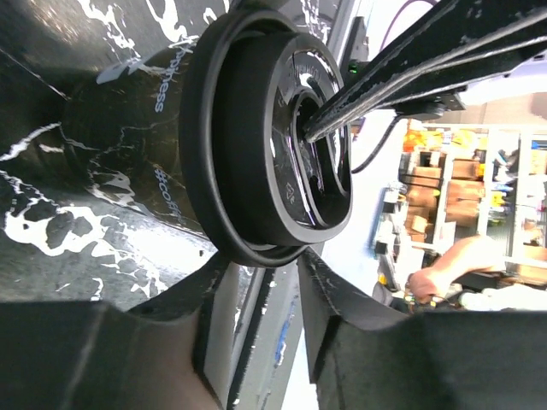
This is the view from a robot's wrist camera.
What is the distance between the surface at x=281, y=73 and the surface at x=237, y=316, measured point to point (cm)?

roughly 24.2 centimetres

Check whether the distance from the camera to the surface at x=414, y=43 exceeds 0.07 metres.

yes

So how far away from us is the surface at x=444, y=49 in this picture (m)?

roughly 0.080 metres

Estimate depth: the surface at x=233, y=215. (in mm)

roughly 100 millimetres

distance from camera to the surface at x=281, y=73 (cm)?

roughly 9.4 centimetres

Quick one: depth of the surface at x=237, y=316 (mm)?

roughly 293 millimetres

